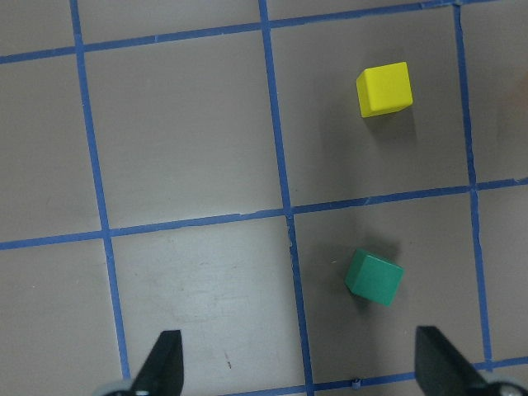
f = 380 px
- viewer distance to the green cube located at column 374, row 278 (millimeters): 452
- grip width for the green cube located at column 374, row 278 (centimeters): 6.2
